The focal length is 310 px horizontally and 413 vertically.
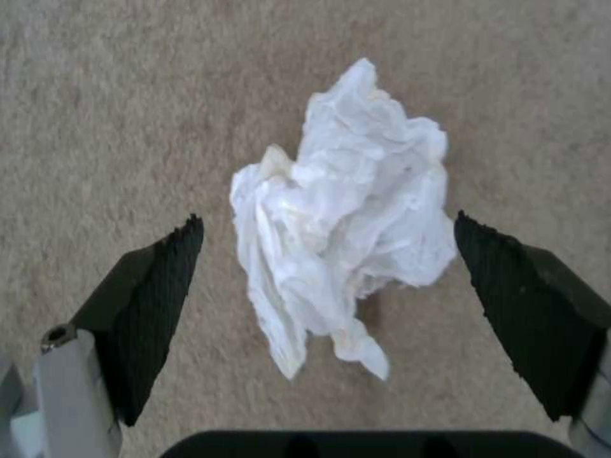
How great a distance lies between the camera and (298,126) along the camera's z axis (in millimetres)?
175

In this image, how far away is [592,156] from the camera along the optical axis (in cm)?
16.5

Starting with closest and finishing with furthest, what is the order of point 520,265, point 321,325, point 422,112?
point 520,265
point 321,325
point 422,112

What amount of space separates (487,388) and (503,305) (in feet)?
0.262

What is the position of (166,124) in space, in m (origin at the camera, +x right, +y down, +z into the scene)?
(-0.082, -0.045, 0.177)

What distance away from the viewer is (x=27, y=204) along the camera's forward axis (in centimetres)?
18.0

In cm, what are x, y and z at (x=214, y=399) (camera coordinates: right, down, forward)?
(-5.0, 6.8, 16.2)

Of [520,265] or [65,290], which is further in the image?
[65,290]

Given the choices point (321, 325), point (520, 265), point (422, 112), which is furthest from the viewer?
point (422, 112)

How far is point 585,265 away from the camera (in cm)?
16.1

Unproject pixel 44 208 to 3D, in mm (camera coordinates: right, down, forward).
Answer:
(-155, -8, 179)

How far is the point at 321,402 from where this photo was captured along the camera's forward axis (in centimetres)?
16.0

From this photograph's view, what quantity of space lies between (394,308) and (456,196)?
2.22 inches

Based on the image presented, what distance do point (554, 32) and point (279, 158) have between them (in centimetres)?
16.0

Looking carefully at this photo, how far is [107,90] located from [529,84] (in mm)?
241

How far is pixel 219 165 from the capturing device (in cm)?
17.6

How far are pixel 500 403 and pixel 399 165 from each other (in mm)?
105

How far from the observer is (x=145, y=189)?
175 millimetres

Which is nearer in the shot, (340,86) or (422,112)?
(340,86)

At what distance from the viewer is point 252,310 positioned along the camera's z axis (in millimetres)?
164

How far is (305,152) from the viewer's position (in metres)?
0.144

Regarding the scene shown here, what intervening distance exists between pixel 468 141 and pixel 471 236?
71 mm

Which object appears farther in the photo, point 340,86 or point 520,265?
point 340,86
